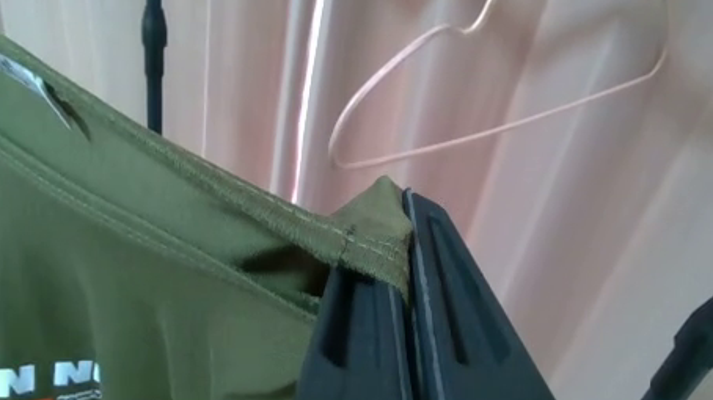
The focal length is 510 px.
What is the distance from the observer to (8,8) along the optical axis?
1.031m

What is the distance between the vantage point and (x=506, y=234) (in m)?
0.665

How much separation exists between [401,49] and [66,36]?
0.680 meters

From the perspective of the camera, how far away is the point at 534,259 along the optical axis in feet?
2.144

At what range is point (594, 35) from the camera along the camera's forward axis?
0.525 m

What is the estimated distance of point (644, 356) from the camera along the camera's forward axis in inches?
24.51

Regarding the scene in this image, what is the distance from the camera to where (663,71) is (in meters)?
0.497

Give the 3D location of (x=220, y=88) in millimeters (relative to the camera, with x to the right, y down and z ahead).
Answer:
(-203, -165, 770)

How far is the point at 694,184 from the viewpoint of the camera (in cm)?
51.6

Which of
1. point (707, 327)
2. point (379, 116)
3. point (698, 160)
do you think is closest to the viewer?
point (707, 327)

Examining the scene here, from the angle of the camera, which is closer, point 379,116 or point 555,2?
point 555,2

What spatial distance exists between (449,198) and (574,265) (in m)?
0.176

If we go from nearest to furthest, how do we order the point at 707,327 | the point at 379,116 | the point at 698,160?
the point at 707,327
the point at 698,160
the point at 379,116

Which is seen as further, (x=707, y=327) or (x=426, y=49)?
(x=426, y=49)

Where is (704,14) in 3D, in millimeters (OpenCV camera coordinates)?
(313, -166, 463)

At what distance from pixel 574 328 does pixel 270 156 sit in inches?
20.12

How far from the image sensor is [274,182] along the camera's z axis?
0.844 m

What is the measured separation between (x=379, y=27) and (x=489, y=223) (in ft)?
0.929

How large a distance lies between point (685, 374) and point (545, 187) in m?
0.297

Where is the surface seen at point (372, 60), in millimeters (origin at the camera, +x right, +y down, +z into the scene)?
(20, -175, 653)

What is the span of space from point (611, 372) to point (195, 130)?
0.756 metres

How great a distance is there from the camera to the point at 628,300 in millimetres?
603

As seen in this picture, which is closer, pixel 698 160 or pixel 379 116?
pixel 698 160
